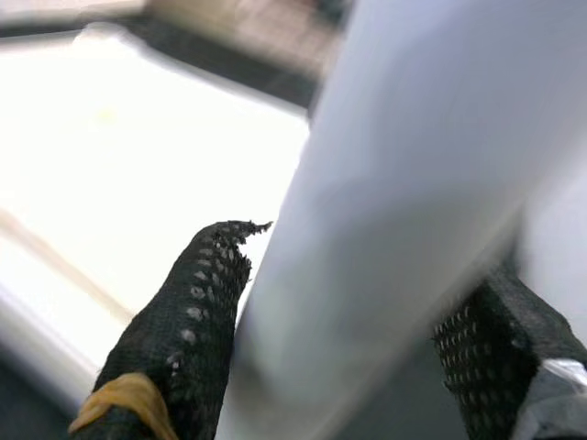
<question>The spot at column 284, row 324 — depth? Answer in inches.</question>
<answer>Around 2.6in</answer>
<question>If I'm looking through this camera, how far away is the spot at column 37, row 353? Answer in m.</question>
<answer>Around 0.211m</answer>
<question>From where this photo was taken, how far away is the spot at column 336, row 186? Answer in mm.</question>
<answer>Around 64mm</answer>
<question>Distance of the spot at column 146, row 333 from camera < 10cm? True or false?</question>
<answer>True</answer>
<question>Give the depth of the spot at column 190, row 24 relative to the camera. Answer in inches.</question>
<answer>Around 32.2in</answer>
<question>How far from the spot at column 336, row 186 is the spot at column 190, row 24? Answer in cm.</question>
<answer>Around 89.3cm</answer>
